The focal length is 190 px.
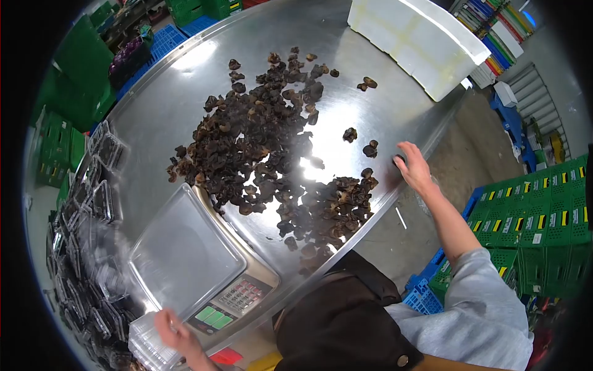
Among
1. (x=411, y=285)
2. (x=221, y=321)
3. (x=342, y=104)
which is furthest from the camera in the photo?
(x=411, y=285)

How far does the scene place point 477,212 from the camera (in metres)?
1.48

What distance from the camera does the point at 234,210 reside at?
1.626 feet

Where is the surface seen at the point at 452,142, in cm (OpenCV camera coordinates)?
(183.8, -58.7, 195.2)

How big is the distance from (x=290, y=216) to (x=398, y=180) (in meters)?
0.36

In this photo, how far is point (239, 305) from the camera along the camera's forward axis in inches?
15.78

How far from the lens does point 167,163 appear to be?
48.2cm

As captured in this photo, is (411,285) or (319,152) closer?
(319,152)

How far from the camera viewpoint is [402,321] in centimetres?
16.9

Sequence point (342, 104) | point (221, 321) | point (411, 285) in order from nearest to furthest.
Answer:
point (221, 321)
point (342, 104)
point (411, 285)

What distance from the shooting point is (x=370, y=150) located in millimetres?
556

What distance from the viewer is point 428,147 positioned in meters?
0.57

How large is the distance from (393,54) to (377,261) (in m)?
1.47

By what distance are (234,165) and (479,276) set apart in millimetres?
577

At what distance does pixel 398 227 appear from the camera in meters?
1.47

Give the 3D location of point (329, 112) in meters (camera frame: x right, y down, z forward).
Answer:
(0.054, -0.236, 0.568)

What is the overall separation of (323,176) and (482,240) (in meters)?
1.58

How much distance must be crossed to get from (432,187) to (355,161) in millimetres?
234

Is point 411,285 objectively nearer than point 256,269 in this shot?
No

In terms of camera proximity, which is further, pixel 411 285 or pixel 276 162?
pixel 411 285

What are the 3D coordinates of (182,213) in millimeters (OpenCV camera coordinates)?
(-298, 61, 359)

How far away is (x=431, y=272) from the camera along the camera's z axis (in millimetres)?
1360

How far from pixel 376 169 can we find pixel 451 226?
0.936ft
